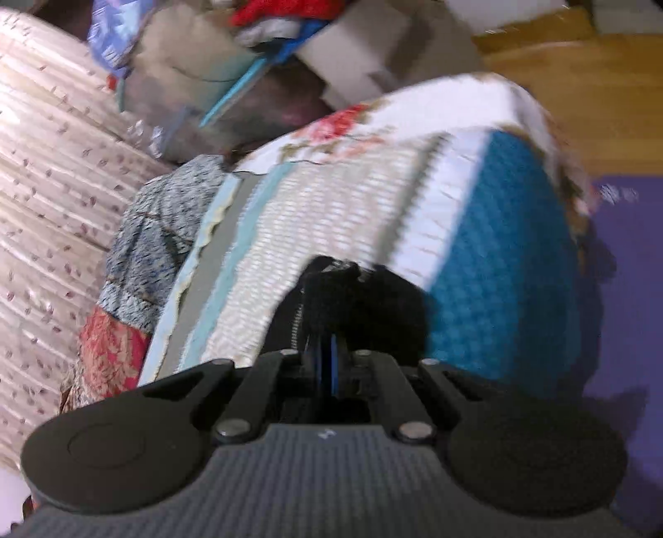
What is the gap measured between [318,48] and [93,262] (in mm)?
1216

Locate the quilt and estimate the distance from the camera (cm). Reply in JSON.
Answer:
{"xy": [331, 206], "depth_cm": 33.1}

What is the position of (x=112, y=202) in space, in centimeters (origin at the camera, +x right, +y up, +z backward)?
(-89.1, 27.5, -104.5)

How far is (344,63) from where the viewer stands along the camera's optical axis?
1.142ft

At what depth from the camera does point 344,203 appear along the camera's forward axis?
31.5 centimetres

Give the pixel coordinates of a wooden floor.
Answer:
[579,74]

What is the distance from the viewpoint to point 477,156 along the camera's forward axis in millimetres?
213

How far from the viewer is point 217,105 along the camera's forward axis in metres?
0.536

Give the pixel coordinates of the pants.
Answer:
(360,298)

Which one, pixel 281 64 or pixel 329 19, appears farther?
pixel 281 64

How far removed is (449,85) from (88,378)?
939 mm

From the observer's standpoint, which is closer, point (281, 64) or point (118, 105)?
point (281, 64)

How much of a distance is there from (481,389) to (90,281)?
1.411 m

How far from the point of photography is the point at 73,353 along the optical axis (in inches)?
38.32

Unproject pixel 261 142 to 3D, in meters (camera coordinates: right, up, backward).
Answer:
(-0.139, 0.267, -0.608)

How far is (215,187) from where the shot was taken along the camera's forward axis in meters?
0.636

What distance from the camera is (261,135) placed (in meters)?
0.587

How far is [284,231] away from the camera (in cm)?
38.7

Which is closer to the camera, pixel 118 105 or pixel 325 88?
pixel 325 88

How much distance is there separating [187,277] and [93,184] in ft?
2.689
